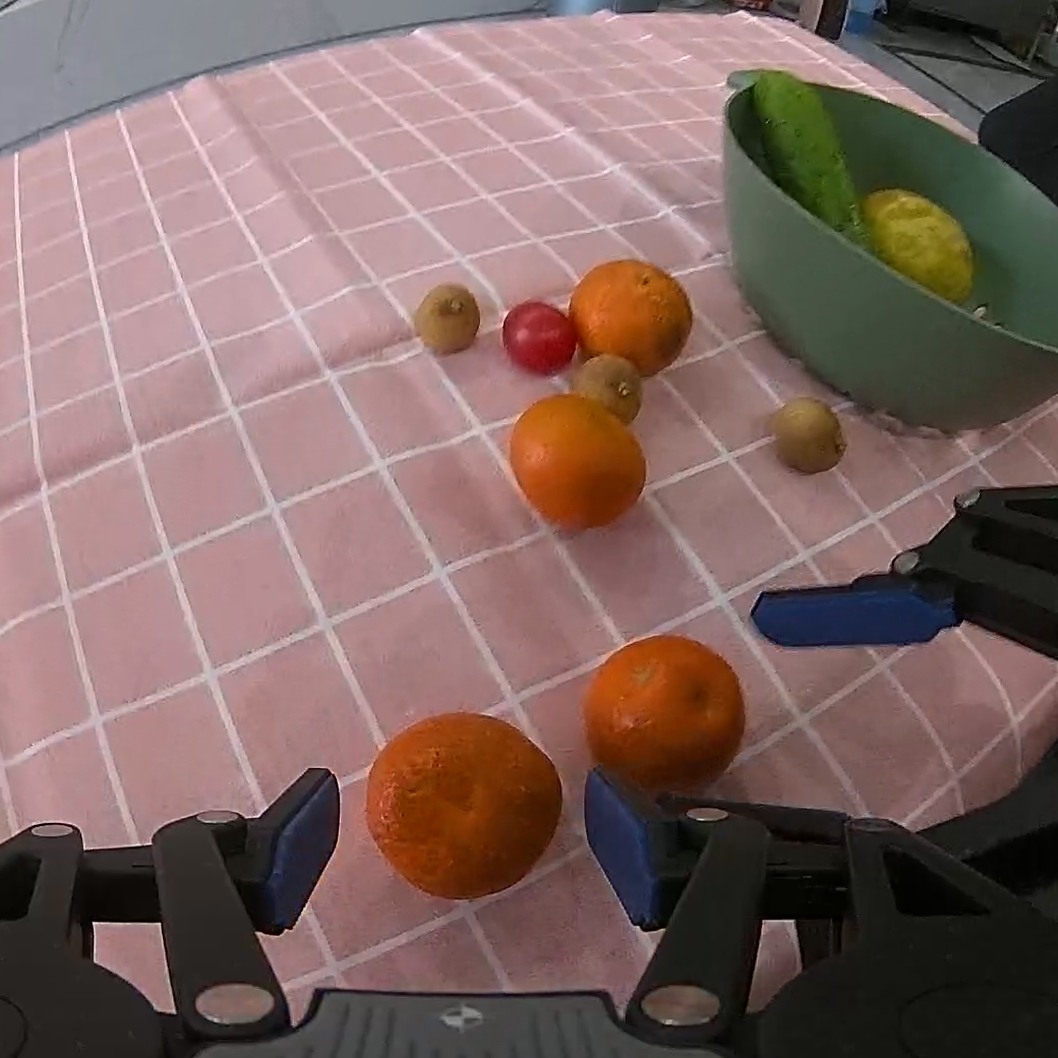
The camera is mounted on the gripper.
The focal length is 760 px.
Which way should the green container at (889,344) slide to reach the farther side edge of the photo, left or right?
left
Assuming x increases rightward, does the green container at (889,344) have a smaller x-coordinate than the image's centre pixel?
no
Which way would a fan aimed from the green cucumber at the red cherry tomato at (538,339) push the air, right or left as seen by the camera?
left
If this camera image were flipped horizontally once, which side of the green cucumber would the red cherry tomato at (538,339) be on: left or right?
right
